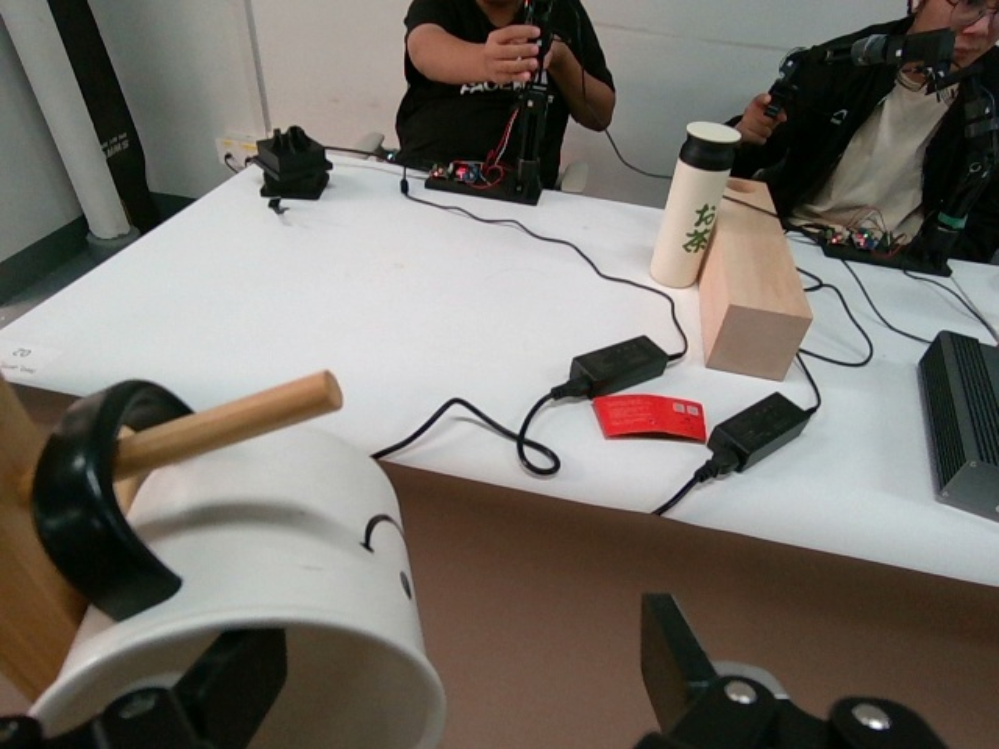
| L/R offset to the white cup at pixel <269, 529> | 50 millimetres left. |
